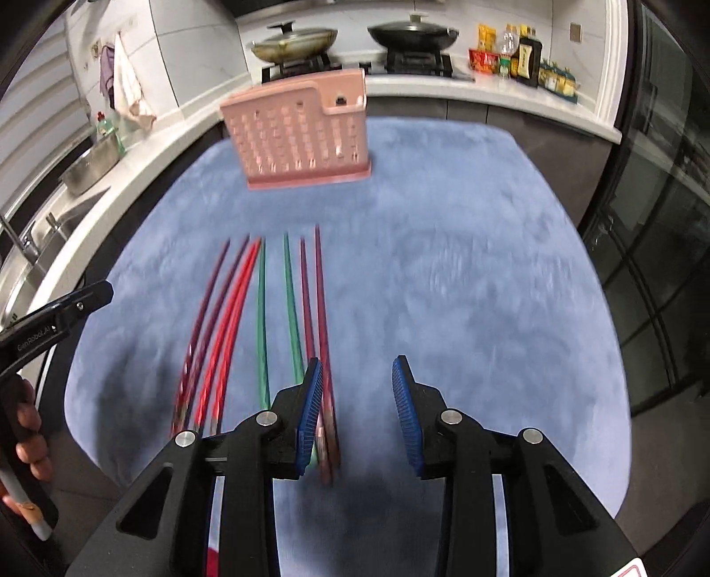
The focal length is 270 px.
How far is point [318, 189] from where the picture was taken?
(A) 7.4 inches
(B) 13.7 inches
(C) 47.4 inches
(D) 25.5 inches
B
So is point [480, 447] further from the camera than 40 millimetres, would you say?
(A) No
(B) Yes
B
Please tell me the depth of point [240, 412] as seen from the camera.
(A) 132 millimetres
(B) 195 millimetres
B
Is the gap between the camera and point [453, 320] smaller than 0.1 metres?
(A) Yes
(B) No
B
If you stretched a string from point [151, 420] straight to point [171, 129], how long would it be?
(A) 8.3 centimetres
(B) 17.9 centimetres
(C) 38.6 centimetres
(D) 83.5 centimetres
D
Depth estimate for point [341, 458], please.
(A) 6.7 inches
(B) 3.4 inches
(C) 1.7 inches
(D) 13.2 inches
A
